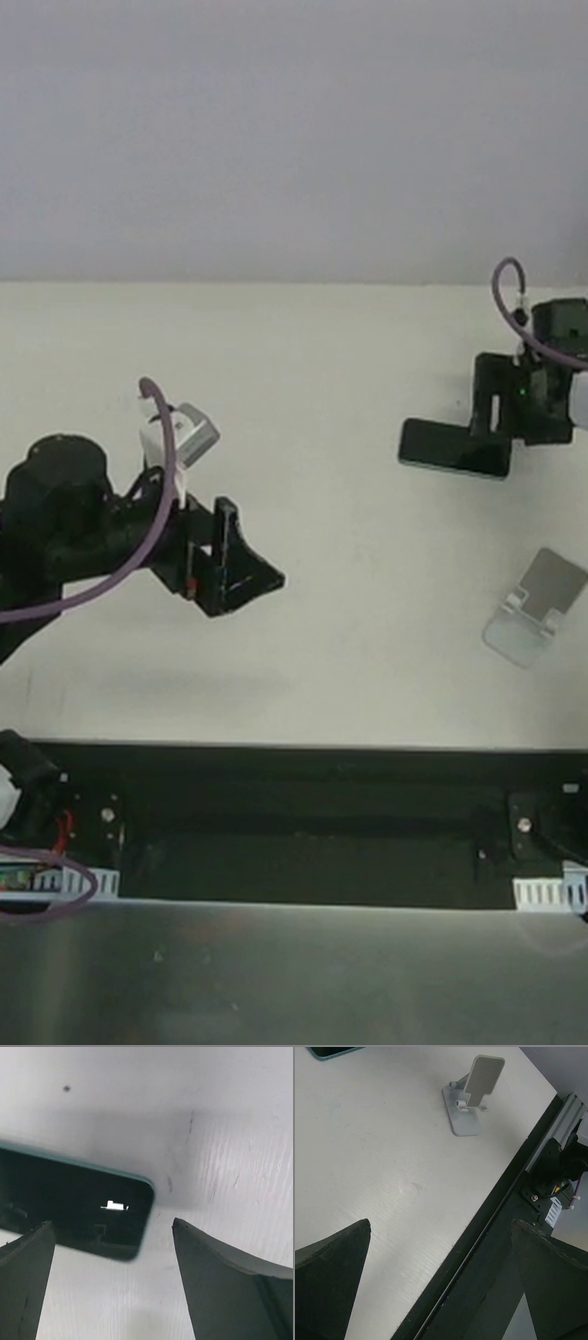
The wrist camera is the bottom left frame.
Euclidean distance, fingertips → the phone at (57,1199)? 55 mm
